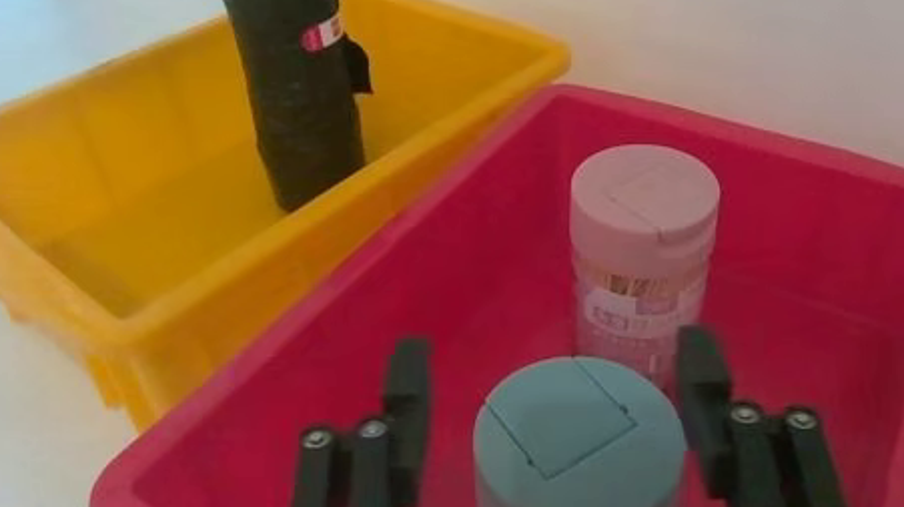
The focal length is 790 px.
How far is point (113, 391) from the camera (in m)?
0.280
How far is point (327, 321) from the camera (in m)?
0.242
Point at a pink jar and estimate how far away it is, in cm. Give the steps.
Position in the image: (646, 199)
Edge pixels: (573, 255), (706, 271)
Size in the image = sqrt((706 - 573)**2 + (271 - 255)**2) = 134 px
True size ~ 4.4 cm
Distance = focal length * true size / size in the image = 790 * 4.4 / 134 = 25.9 cm
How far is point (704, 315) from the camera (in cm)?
32.1
